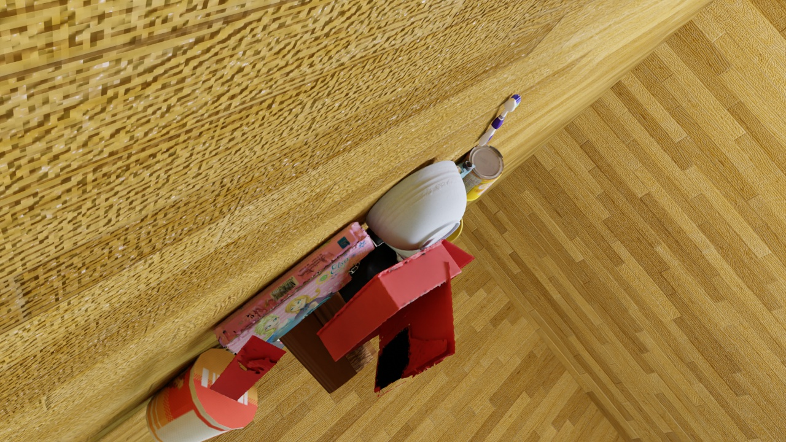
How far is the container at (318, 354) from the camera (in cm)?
91.3
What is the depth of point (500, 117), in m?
0.82
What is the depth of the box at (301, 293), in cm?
73.6
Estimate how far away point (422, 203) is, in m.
0.74
